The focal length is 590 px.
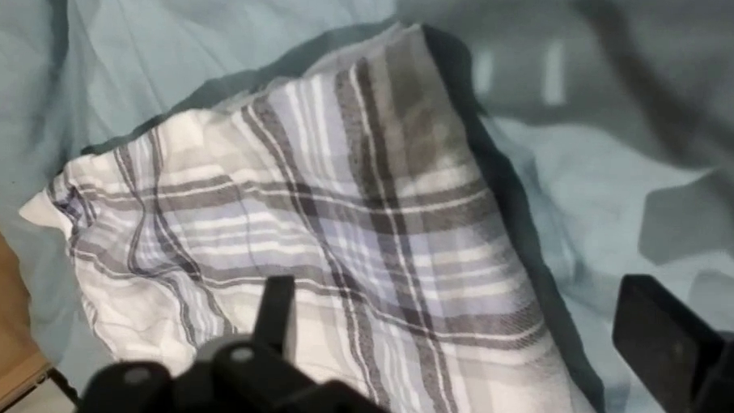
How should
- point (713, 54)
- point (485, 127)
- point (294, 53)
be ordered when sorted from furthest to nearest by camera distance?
point (294, 53)
point (485, 127)
point (713, 54)

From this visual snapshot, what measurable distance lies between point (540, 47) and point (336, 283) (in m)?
0.13

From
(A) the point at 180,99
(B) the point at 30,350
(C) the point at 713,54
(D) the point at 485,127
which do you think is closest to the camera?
(C) the point at 713,54

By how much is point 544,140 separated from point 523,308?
5.7 centimetres

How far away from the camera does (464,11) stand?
18.5 cm

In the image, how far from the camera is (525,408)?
21.4 centimetres

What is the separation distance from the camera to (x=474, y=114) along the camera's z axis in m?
0.20

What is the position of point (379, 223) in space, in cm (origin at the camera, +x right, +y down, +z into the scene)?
(0.4, 0.6, 20.6)

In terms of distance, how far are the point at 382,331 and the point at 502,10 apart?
5.19 inches

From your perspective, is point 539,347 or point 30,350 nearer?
point 539,347

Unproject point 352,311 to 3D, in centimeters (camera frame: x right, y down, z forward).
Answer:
(-0.7, 4.6, 26.0)

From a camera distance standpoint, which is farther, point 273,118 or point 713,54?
point 273,118

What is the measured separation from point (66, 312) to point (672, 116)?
27.17 inches

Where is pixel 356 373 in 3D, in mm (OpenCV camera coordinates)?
(-5, 79, 276)

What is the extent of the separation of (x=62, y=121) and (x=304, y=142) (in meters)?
0.26

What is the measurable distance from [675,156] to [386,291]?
0.347 feet

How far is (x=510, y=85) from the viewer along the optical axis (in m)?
0.19

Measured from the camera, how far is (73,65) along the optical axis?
1.163 feet

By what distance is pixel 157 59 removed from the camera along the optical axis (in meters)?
0.30

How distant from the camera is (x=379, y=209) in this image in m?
0.20

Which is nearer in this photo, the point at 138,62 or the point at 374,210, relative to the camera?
the point at 374,210

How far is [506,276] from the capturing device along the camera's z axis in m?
0.20

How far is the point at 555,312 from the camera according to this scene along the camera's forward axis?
227 millimetres
